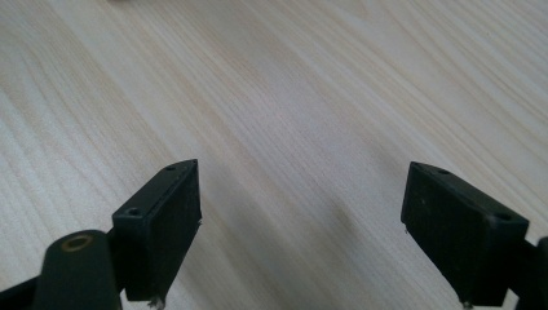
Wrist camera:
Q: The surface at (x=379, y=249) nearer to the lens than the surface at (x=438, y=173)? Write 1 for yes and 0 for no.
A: 0
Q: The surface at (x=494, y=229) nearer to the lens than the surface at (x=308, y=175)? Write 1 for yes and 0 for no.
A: 1
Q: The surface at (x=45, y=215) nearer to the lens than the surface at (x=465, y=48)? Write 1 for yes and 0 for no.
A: 1
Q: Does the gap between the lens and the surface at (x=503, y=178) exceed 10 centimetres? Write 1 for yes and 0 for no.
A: 1
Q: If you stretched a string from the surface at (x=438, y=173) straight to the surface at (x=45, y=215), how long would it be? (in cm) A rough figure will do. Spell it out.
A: fifteen centimetres
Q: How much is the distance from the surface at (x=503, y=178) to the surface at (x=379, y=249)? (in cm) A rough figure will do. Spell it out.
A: eight centimetres
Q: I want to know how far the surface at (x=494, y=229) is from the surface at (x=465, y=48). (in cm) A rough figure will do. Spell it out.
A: fourteen centimetres
